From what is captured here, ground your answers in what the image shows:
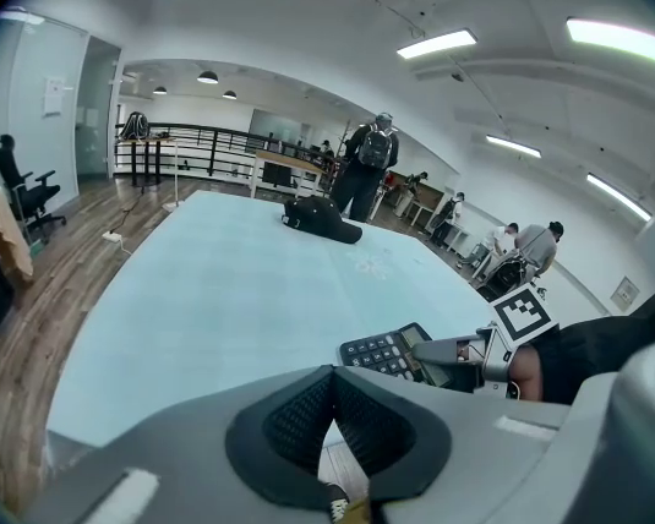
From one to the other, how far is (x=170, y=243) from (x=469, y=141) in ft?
21.14

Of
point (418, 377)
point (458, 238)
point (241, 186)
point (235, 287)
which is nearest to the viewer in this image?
point (418, 377)

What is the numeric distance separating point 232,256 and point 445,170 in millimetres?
6444

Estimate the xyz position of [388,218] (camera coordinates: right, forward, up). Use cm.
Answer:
(167.5, 491.4, 121.7)

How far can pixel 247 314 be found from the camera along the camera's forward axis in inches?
11.10

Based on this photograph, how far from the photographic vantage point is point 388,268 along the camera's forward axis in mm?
588

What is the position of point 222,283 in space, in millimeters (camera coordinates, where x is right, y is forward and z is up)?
(-195, 316, -37)

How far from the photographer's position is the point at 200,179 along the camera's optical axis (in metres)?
2.97

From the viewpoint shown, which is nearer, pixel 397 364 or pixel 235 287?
pixel 397 364

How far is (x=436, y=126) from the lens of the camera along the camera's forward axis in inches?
140.45

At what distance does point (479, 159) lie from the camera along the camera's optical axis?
389.9 cm

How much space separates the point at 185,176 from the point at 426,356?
420.1 centimetres

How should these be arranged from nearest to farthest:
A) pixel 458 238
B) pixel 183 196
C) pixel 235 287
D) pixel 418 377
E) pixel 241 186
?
pixel 418 377
pixel 235 287
pixel 183 196
pixel 241 186
pixel 458 238

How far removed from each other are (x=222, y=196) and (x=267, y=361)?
2.215ft

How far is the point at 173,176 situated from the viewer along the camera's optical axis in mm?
2737

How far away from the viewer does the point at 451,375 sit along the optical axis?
0.20 metres

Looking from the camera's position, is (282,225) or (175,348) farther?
(282,225)

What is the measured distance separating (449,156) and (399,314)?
564.9 cm

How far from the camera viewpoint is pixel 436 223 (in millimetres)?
4825

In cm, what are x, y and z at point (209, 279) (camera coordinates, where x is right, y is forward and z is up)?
(-22.0, 31.3, -3.0)

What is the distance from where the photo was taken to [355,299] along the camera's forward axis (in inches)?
15.87

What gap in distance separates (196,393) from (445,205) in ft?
19.30

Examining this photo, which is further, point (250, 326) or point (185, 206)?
point (185, 206)
